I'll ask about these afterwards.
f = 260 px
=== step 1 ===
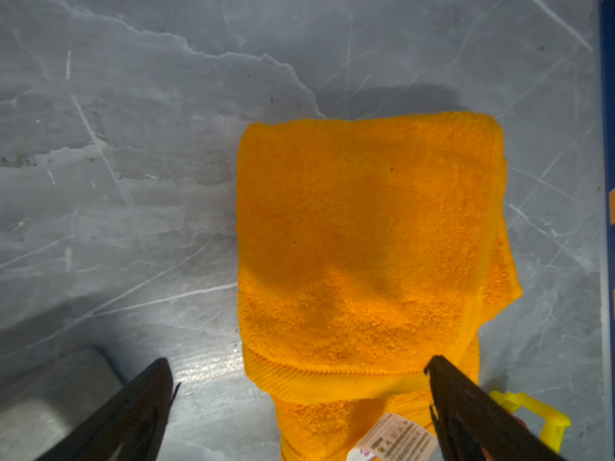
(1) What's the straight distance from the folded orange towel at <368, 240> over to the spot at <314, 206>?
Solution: It's about 2.9cm.
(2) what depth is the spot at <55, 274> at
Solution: 12.4cm.
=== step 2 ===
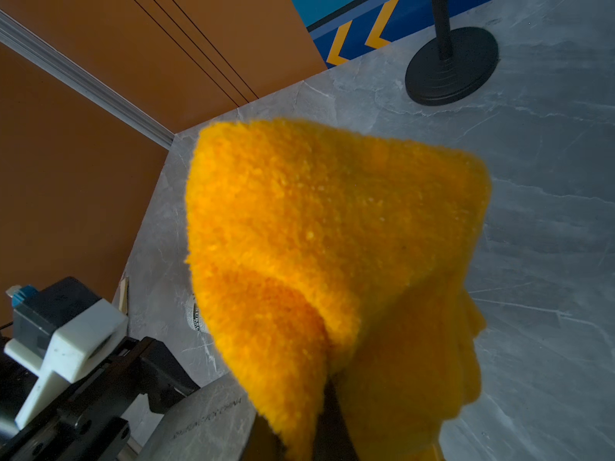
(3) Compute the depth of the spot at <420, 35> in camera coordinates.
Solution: Around 42.5cm.
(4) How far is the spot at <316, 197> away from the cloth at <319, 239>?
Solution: roughly 1.0cm
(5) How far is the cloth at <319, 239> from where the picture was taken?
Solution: I'd estimate 6.5cm.
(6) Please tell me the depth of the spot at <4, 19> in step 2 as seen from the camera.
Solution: The spot at <4, 19> in step 2 sits about 55.0cm away.
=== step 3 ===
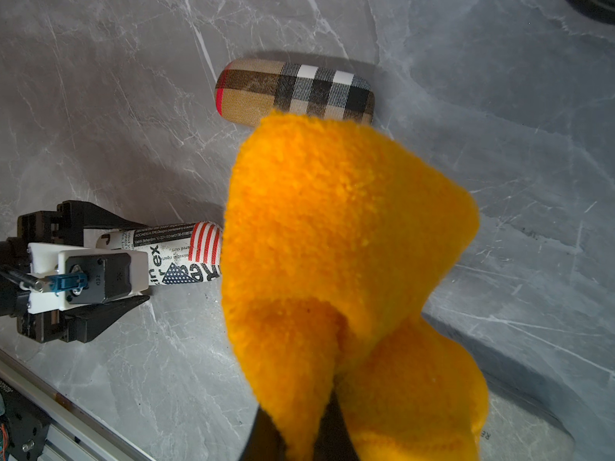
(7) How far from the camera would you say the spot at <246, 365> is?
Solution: 6.7cm.
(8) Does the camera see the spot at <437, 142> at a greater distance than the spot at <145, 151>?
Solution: no
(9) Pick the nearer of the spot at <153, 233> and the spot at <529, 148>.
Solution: That's the spot at <529, 148>.
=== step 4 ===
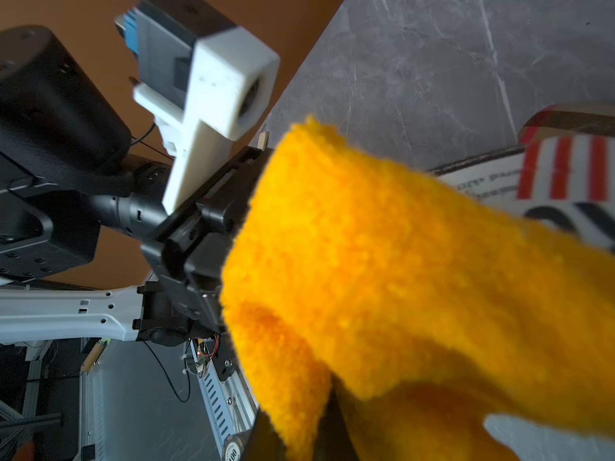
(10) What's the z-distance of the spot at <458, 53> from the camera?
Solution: Depth: 37.8cm.
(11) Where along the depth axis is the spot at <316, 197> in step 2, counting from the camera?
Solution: Roughly 6.4cm.
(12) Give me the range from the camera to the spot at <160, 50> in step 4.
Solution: Maybe 9.5cm.
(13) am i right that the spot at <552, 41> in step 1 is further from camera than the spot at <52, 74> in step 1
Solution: yes
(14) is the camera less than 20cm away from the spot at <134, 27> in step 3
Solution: no
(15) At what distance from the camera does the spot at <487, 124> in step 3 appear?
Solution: Depth: 23.3cm.
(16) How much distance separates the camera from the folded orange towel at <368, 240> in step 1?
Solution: Around 11.7cm.
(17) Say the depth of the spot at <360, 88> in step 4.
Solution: Approximately 47.2cm.
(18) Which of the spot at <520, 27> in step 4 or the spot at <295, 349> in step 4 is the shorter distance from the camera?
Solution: The spot at <295, 349> in step 4 sits closer.
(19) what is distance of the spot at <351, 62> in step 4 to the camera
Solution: It's about 50.4cm away.
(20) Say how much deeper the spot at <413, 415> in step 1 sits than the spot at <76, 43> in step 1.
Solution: I'd say 3.9cm.
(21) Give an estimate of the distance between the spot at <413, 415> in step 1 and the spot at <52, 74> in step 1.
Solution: It's about 24.3cm.
